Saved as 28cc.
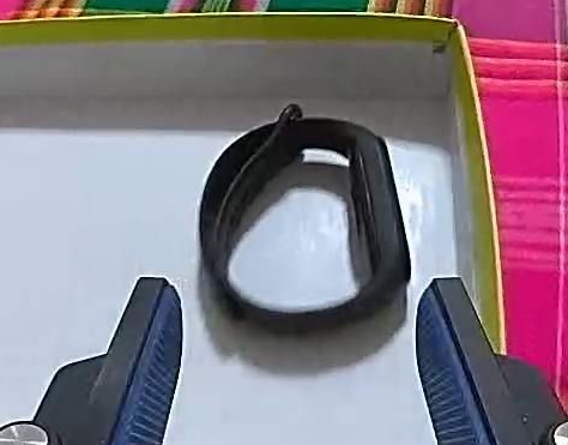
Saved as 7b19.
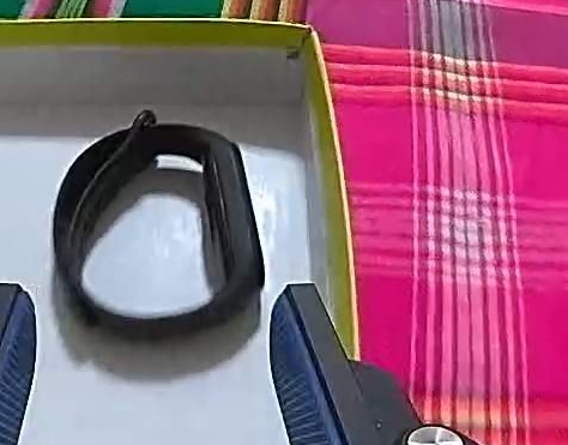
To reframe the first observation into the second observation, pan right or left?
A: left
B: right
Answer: B
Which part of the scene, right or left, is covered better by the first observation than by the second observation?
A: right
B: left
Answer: B
